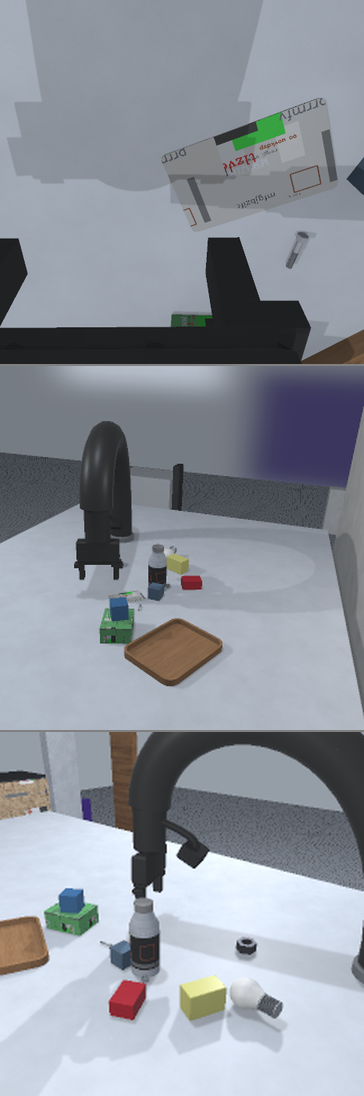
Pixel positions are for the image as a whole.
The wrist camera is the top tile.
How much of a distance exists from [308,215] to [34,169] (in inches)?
6.23

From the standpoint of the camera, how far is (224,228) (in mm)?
196

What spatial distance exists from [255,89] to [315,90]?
0.096ft

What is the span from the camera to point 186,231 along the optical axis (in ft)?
0.644

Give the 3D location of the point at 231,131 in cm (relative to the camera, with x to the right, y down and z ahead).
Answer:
(2.5, -2.6, 16.6)

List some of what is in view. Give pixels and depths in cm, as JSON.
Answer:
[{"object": "card", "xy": [255, 166], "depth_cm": 17.7}, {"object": "bolt", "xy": [297, 248], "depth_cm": 20.0}]

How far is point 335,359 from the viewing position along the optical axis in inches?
9.68

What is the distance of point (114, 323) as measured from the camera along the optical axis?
0.232 m

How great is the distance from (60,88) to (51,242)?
0.309ft

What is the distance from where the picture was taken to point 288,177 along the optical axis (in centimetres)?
18.1

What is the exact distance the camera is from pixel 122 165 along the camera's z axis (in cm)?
17.3

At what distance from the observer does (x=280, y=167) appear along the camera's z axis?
178 mm

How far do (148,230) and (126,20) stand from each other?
0.113m

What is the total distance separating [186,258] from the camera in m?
0.206

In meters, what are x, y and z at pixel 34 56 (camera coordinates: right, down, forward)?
(-0.067, -0.057, 0.145)
